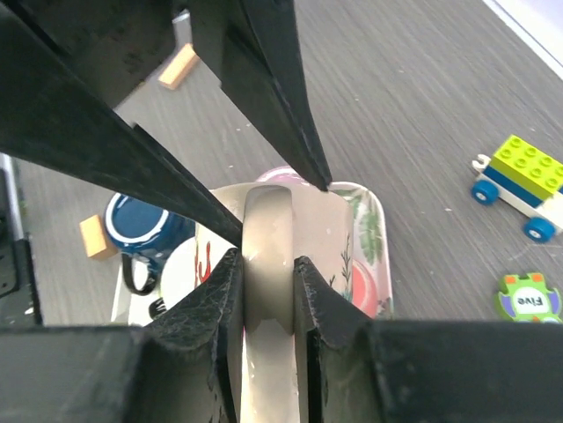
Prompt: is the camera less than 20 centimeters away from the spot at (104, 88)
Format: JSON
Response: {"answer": true}

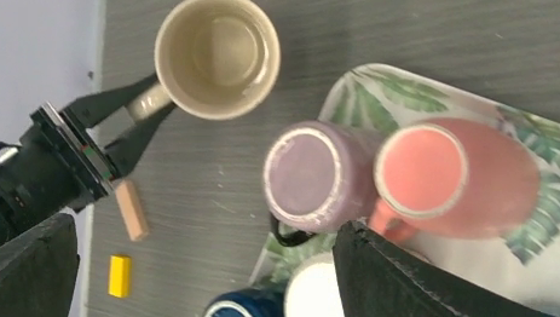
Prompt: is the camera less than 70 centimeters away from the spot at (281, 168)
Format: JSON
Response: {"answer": true}

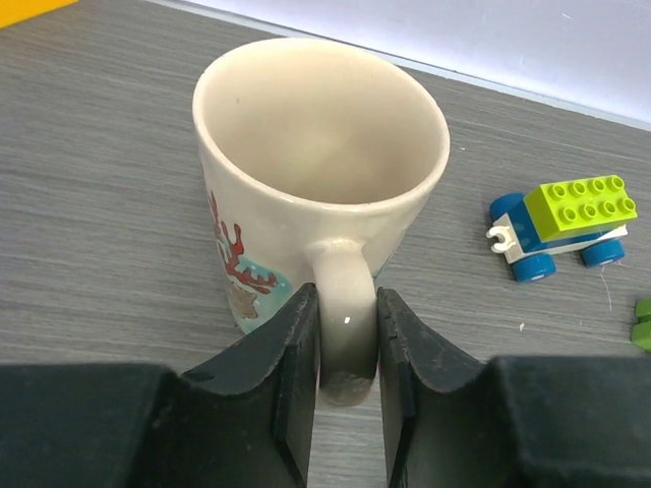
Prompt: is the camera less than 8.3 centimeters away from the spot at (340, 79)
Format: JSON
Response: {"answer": false}

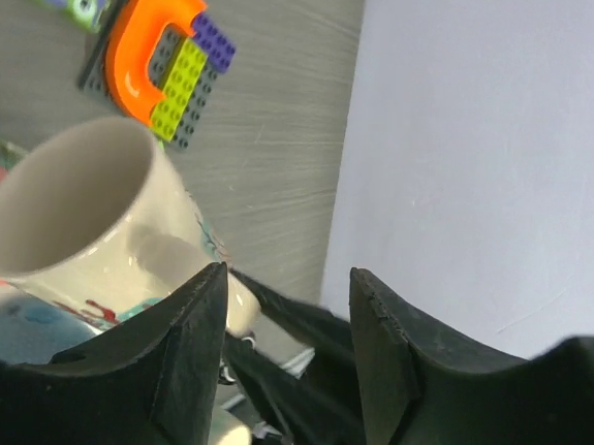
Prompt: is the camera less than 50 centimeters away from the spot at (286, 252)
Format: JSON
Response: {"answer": false}

